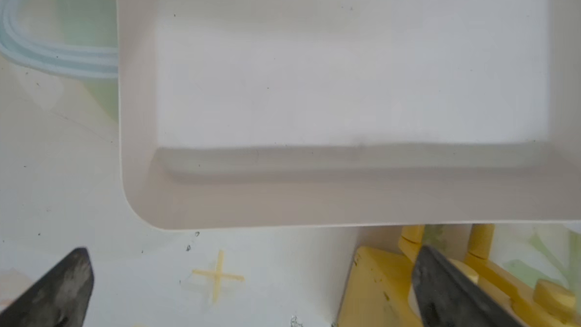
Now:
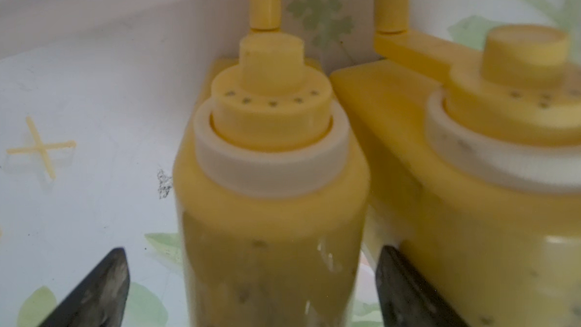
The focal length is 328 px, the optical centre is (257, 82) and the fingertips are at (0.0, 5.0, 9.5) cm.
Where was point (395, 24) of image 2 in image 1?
[481, 253]
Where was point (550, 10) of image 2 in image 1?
[560, 267]
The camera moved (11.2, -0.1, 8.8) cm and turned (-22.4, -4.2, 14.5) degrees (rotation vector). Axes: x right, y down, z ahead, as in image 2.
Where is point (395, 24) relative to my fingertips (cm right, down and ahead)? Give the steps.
Match in image 1: (481, 253)
Lens distortion: small
Without the rotation = (481, 253) rotated by (22.4, 4.2, -14.5) degrees = (516, 58)
Parallax in x = 516 - 395 = 121 px
Pixels from centre = 516 - 257 = 259 px
Depth = (focal length × move right - pixels from centre × move ahead) / parallax = (328 × 11.2 - 259 × 8.8) / 121 = (3673.6 - 2279.2) / 121 = 1394.4 / 121 = 11.5 cm
Right of the camera = (x - centre x) × depth / focal length = (395 - 257) × 11.5 / 328 = 4.8 cm
Down from the camera = (y - centre y) × depth / focal length = (24 - 82) × 11.5 / 328 = -2.0 cm
From the fingertips = (right, down, depth) - fingertips = (4.8, -2.0, 11.5) - (0.0, 5.0, 9.5) = (4.8, -7.0, 2.0) cm
Between the fingers? no
